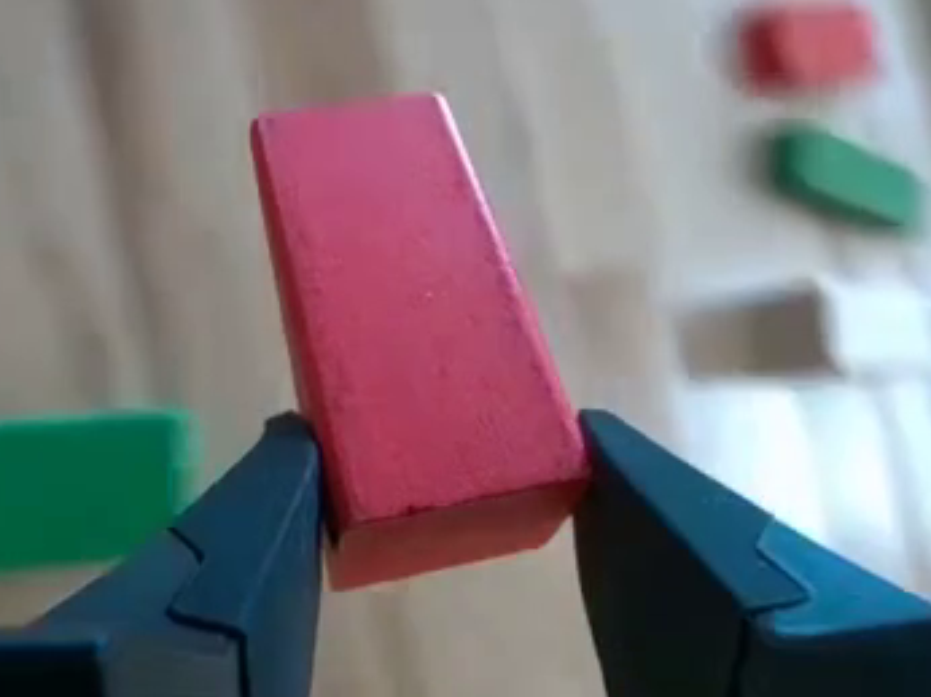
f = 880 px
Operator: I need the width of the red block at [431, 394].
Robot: 1.1 inches.
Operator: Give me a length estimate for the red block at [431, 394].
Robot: 2.5 inches.
